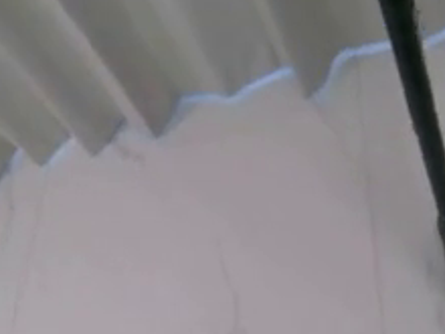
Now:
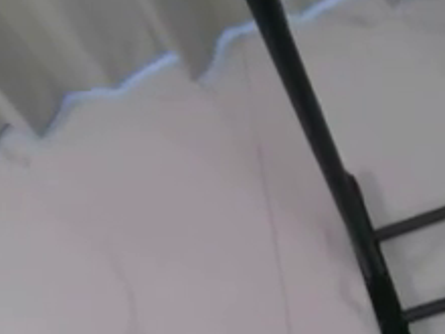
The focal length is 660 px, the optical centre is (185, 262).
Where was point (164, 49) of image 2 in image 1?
[281, 63]
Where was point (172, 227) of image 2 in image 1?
[278, 239]
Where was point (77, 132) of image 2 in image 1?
[190, 135]
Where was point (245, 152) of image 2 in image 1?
[353, 174]
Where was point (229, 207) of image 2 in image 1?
[334, 225]
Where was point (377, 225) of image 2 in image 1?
out of view
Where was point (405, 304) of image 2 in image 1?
out of view
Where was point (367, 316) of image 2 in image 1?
out of view
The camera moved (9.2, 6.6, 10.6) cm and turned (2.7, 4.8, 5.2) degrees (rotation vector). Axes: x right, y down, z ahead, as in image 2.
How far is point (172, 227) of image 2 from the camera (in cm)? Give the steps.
Match in image 1: (278, 239)
Lens distortion: small
Without the rotation = (278, 239) rotated by (-2.7, -4.8, -5.2) degrees = (221, 264)
Shift in x = 221 - 172 = 49 px
Pixels from centre = 221 - 185 = 36 px
Depth = (focal length × move right - pixels from centre × move ahead) / shift = (660 × 9.2 - 36 × 10.6) / 49 = (6072 - 381.6) / 49 = 5690.4 / 49 = 116.1 cm
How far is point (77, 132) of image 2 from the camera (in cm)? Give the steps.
Match in image 1: (190, 135)
Lens distortion: small
Without the rotation = (190, 135) rotated by (-2.7, -4.8, -5.2) degrees = (125, 169)
Shift in x = 125 - 77 = 48 px
Pixels from centre = 125 - 185 = -60 px
Depth = (focal length × move right - pixels from centre × move ahead) / shift = (660 × 9.2 - (-60) × 10.6) / 48 = (6072 - (-636)) / 48 = 6708 / 48 = 139.8 cm
